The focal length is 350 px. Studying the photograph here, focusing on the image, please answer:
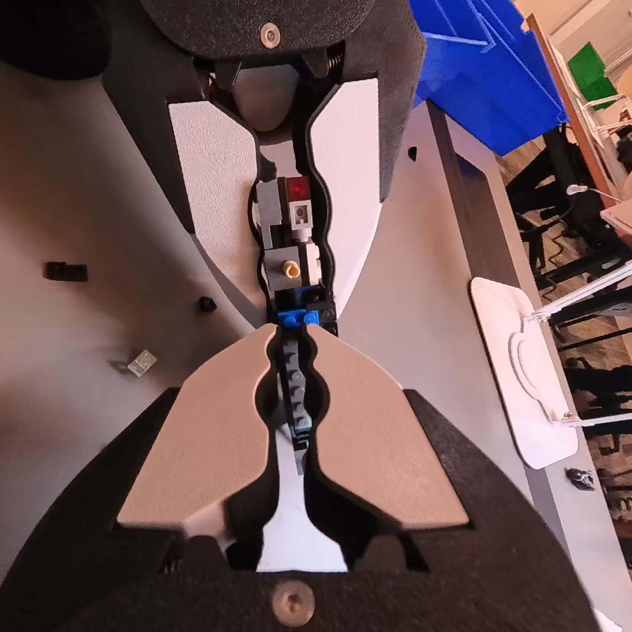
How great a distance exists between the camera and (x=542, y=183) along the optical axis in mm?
2387

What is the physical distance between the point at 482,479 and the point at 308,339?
0.215 ft

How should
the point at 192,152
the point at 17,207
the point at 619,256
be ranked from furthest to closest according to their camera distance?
1. the point at 619,256
2. the point at 17,207
3. the point at 192,152

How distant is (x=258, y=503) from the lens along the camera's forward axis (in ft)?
0.217

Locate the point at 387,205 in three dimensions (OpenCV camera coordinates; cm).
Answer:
(7.2, -11.2, 39.2)

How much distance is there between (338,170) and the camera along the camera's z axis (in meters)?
0.137

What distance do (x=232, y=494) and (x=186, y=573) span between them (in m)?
0.016

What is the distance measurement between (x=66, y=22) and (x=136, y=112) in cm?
16.3

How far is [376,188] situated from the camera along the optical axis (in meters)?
0.144

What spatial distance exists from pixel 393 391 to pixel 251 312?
80 millimetres

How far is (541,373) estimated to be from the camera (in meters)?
0.461

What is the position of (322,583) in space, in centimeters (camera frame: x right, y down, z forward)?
(0.1, 3.9, 4.8)

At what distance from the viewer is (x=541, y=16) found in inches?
177.82

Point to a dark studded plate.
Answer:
(296, 384)

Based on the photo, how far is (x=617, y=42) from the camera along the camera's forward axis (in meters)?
4.309

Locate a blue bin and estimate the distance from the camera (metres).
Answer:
(478, 46), 0.423 metres

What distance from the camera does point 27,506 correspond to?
0.127 meters

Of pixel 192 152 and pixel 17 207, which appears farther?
pixel 17 207

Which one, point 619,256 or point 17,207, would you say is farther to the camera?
point 619,256
